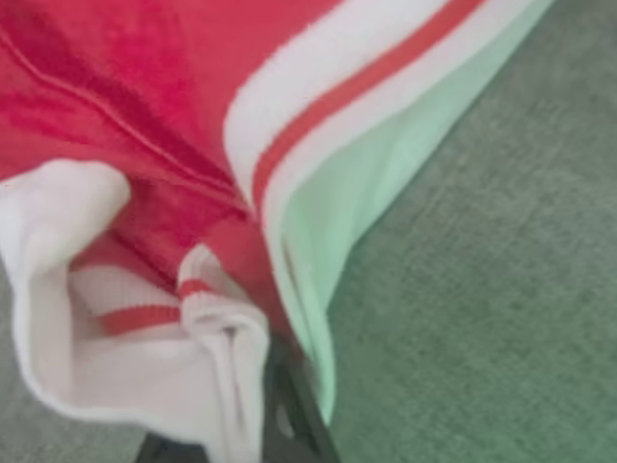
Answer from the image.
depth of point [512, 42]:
116 mm
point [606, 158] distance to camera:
116 mm
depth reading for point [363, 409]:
120 mm
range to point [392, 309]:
120 mm
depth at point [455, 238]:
118 mm
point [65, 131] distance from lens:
115 mm
